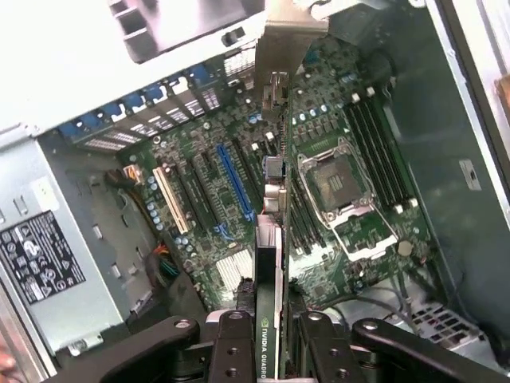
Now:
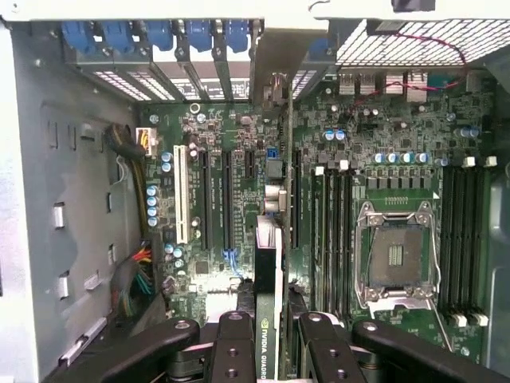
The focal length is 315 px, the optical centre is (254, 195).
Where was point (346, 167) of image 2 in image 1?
[272, 136]
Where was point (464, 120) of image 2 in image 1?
[343, 70]
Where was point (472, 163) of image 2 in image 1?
[358, 98]
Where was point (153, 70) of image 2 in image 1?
[117, 128]
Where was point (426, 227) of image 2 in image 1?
[349, 154]
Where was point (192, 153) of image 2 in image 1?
[167, 170]
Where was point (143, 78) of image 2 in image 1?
[114, 135]
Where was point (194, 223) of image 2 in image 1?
[188, 216]
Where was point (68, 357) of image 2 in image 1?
[135, 310]
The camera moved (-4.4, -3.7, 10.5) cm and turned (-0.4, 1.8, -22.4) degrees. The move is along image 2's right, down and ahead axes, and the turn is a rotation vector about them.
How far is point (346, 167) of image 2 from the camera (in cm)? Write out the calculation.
Match in image 1: (272, 136)
Lens distortion: small
Without the rotation = (272, 136) rotated by (0.4, -1.8, 22.4) degrees = (284, 143)
Parallax in x = 284 - 346 = -62 px
Pixels from centre = 284 - 254 = 30 px
Depth = (focal length * move right - pixels from centre * move ahead) / parallax = (315 * (-4.4) - 30 * 10.5) / (-62) = (-1386 - 315) / (-62) = -1701 / (-62) = 27.4 cm
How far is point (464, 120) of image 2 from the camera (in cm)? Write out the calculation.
Match in image 1: (343, 70)
Lens distortion: small
Without the rotation = (343, 70) rotated by (0.4, -1.8, 22.4) degrees = (374, 110)
Parallax in x = 374 - 464 = -90 px
Pixels from centre = 374 - 254 = 120 px
Depth = (focal length * move right - pixels from centre * move ahead) / parallax = (315 * (-4.4) - 120 * 10.5) / (-90) = (-1386 - 1260) / (-90) = -2646 / (-90) = 29.4 cm
